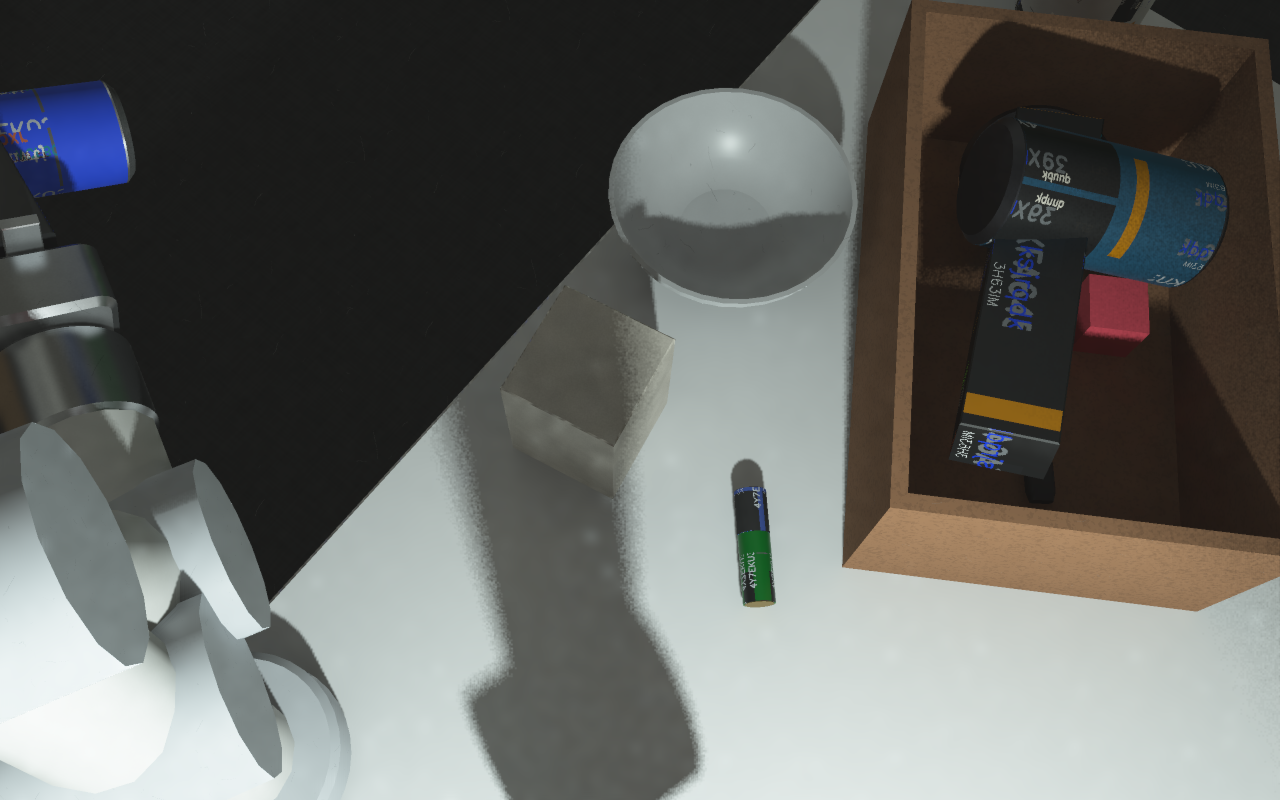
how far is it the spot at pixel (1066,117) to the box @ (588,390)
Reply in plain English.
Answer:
The direct distance between the spot at pixel (1066,117) and the box @ (588,390) works out to 0.296 m.
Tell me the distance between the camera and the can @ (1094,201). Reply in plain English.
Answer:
The distance from the camera to the can @ (1094,201) is 0.580 m.
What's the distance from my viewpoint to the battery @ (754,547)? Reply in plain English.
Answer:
Seen from the camera, the battery @ (754,547) lies at a depth of 0.646 m.
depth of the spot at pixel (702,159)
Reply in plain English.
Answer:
The z-distance from the camera to the spot at pixel (702,159) is 0.744 m.
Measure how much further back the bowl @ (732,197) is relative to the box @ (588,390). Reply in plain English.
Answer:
The difference in camera distance, the bowl @ (732,197) minus the box @ (588,390), is 0.146 m.
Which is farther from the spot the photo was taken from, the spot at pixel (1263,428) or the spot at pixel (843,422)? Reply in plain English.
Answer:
Between the spot at pixel (1263,428) and the spot at pixel (843,422), the greater distance from the camera belongs to the spot at pixel (843,422).
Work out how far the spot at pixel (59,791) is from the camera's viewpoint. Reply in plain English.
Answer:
Relative to the camera, the spot at pixel (59,791) sits at a depth of 0.422 m.
